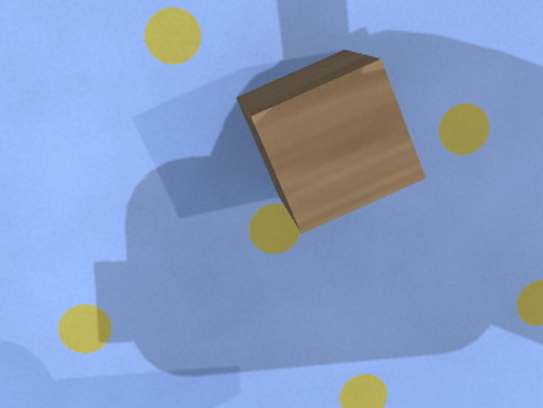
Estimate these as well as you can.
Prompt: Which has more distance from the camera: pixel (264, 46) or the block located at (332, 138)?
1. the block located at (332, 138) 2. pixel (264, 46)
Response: 2

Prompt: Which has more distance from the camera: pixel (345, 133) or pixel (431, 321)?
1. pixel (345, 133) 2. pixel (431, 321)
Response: 2

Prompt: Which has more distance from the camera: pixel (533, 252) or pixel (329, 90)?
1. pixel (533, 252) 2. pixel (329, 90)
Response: 1

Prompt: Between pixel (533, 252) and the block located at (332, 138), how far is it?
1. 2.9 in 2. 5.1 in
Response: 1

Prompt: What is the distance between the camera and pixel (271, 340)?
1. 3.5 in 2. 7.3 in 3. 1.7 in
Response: 2

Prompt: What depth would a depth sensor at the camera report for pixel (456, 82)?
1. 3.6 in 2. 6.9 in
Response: 2

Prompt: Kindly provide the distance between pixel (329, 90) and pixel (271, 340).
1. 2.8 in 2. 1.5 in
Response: 1

